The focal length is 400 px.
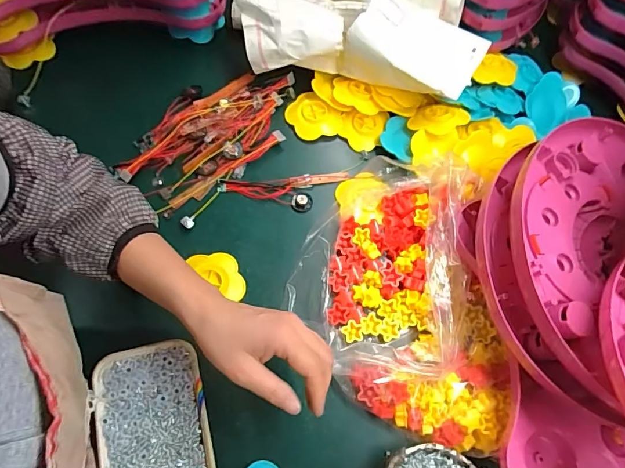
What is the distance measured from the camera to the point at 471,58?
52.1cm

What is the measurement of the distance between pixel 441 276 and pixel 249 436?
10.86 inches

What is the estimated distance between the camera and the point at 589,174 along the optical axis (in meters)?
0.45

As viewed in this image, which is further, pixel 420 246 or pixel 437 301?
pixel 420 246

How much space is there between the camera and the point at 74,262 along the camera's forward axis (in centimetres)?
38.7

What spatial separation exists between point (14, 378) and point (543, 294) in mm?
417

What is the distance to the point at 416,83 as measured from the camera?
51.2 centimetres

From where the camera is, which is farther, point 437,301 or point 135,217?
point 437,301

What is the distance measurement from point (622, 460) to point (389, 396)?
24.2 cm

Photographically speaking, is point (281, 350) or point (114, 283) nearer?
point (281, 350)

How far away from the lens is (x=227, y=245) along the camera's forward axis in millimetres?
508

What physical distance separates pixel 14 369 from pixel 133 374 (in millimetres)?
187

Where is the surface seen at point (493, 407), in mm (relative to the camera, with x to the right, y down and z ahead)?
(196, 187, 403)

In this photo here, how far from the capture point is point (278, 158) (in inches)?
22.37

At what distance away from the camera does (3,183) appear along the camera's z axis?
0.32 metres

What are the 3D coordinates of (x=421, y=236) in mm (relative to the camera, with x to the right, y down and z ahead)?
(139, 5, 504)

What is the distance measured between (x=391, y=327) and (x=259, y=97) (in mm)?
363

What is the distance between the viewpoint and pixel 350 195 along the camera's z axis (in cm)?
53.6

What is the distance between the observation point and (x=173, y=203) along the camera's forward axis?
0.53 metres

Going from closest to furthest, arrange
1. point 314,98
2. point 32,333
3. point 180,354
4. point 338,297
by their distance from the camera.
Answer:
point 32,333, point 180,354, point 338,297, point 314,98

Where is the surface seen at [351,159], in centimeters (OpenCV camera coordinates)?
(5.6, -10.1, 56.8)

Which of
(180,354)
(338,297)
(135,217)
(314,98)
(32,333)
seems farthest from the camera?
(314,98)

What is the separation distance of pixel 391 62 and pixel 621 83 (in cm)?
37.5
